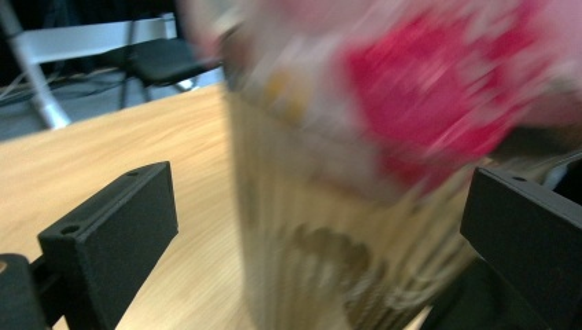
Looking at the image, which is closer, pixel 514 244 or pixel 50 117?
pixel 514 244

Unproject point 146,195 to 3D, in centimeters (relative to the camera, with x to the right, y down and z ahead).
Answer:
(-3.6, 0.8, 7.3)

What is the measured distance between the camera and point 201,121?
571mm

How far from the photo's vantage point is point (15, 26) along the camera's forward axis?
1.46 m

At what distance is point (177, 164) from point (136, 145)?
0.295 ft

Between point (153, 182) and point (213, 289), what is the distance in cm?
27.4

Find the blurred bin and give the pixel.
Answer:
(330, 234)

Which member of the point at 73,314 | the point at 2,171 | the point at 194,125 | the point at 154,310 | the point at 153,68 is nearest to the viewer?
the point at 73,314

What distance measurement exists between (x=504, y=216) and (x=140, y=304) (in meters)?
0.32

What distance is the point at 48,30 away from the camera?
1.56 meters

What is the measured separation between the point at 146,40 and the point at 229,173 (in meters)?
1.29

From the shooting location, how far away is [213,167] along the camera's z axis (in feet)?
1.55

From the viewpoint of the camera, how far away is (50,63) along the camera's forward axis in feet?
5.84

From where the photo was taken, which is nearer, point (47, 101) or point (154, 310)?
point (154, 310)

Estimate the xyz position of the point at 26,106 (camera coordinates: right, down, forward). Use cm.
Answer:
(-144.5, -32.1, 161.6)

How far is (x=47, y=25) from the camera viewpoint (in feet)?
5.10

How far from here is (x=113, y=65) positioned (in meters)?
1.19

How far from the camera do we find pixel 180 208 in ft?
1.30
